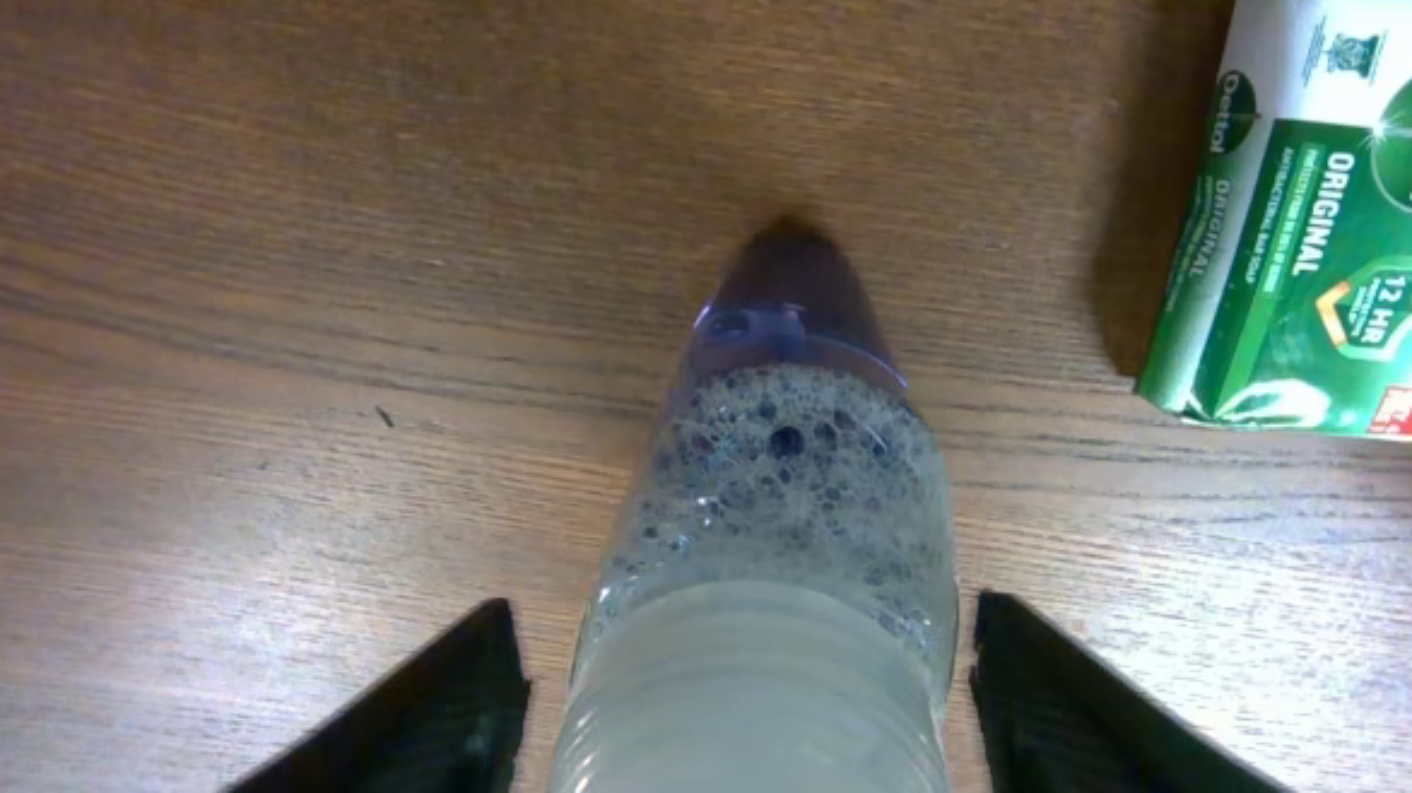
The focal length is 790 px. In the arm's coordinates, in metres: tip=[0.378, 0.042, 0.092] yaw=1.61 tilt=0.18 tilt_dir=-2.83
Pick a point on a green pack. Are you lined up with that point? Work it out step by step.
Green pack: at (1362, 174)
Going straight down, the gripper lands at: (774, 380)
Offset right in the picture ≈ 0.111 m
Offset up in the picture ≈ 0.054 m
Picture right, in the arm's axes = (cos(yaw), sin(yaw)) = (cos(1.61), sin(1.61)) = (-0.039, 0.999)
Picture up, in the arm's axes = (-sin(yaw), cos(yaw)) = (-0.999, -0.039)
Move = offset right × picture right + offset up × picture up = 0.111 × (-0.039, 0.999) + 0.054 × (-0.999, -0.039) = (-0.058, 0.109) m
Target = tip + move = (0.378, 0.042) + (-0.058, 0.109) = (0.320, 0.151) m
Distance to move = √((-0.058)² + 0.109²) = 0.123 m
Lined up (within 0.02 m)? 0.123 ≥ 0.02, so no
